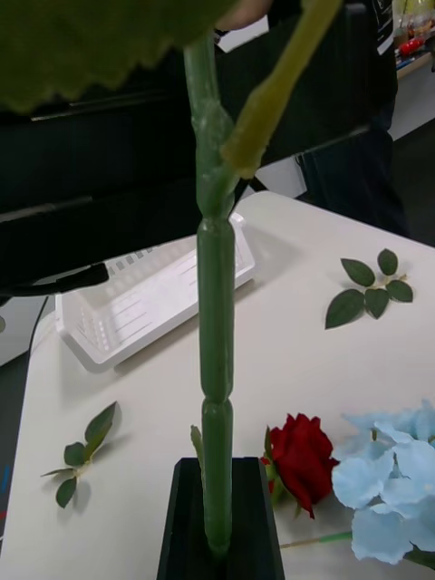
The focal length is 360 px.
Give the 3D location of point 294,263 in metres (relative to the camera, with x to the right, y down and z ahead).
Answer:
(0.150, -0.052, 0.662)

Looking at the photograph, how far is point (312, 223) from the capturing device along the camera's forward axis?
0.748 metres

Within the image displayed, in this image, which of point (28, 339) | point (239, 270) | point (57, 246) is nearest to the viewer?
point (57, 246)

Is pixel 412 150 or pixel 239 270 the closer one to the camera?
pixel 239 270

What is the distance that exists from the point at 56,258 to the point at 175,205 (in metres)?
0.040

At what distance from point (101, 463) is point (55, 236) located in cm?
46.4

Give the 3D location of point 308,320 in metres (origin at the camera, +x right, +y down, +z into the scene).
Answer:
(0.143, 0.043, 0.532)

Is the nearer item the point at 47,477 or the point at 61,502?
the point at 61,502

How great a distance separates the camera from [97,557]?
0.381 m

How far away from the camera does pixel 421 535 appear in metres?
0.213

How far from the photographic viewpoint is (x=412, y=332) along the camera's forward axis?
1.443 ft

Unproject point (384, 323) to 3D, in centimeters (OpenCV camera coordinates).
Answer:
(22.7, 4.3, 46.8)

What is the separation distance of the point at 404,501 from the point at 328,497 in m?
0.138

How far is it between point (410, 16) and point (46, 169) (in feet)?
7.975

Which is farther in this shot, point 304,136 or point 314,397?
point 314,397

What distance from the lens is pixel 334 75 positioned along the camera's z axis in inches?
2.46

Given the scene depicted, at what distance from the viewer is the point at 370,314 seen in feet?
1.605

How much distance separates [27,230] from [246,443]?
0.383 m

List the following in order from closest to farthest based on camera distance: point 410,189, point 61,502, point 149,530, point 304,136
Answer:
point 304,136 < point 149,530 < point 61,502 < point 410,189

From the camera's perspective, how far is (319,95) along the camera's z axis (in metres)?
0.067

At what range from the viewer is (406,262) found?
1.772 ft

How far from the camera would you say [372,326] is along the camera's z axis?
1.553ft

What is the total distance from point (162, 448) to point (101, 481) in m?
0.091
